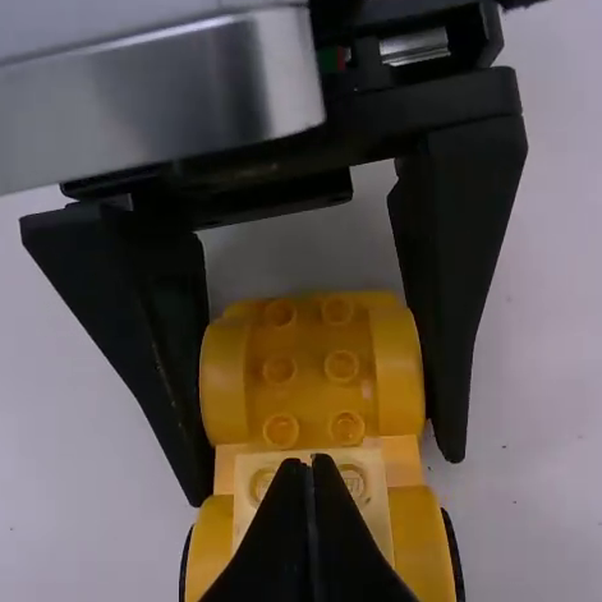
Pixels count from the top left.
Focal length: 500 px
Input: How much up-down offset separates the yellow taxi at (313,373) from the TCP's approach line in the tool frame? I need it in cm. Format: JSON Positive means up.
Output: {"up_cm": 1.0}
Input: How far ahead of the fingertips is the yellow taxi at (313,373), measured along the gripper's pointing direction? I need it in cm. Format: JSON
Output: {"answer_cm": 2.3}
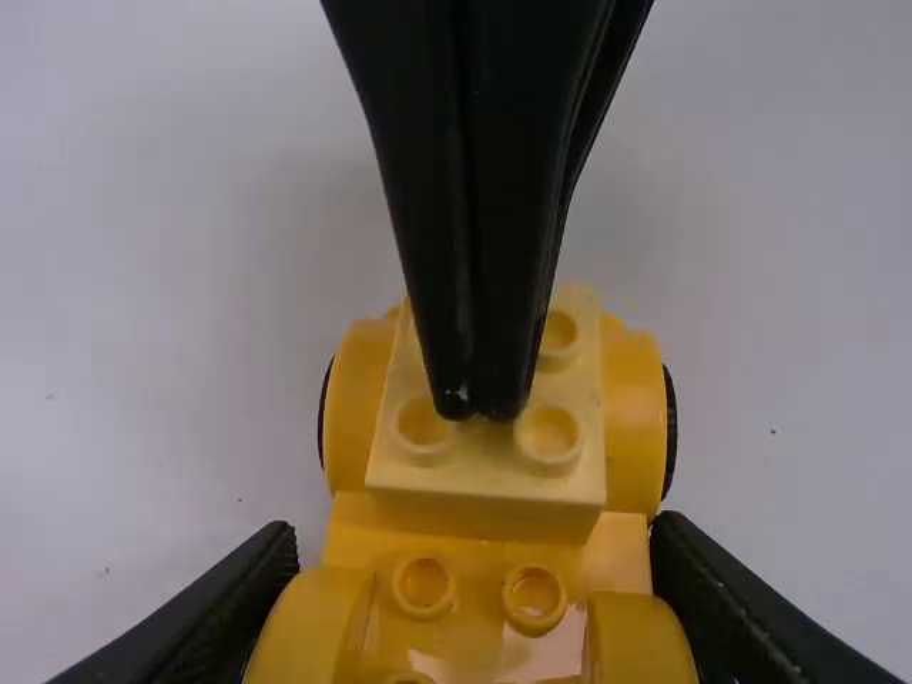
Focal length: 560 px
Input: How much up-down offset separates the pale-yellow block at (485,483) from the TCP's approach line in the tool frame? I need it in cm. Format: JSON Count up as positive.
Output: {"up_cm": 2.5}
